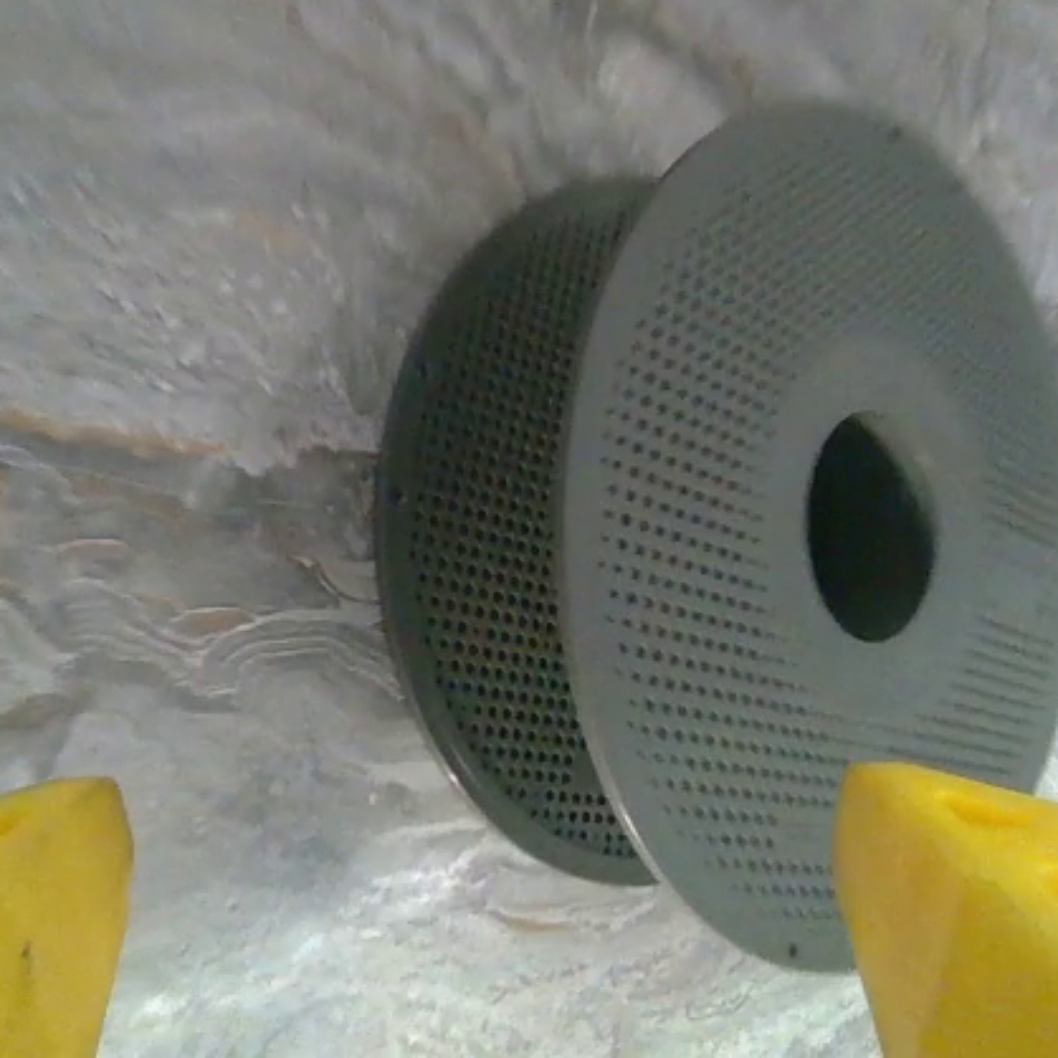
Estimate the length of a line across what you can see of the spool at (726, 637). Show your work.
Actual span ≈ 16.5 cm
Edges: (726, 122), (726, 937)
Apparent span = 937 − 122 = 815 px
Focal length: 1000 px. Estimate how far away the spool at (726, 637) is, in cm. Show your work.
Distance from the camera = focal length × actual span / apparent span = 1000 × 16.5 / 815 = 20.2 cm
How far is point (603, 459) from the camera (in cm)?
18.1
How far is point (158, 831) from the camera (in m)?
0.198
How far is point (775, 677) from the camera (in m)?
0.207
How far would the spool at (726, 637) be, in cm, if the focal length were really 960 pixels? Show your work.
Distance from the camera = focal length × actual span / apparent span = 960 × 16.5 / 815 = 19.4 cm
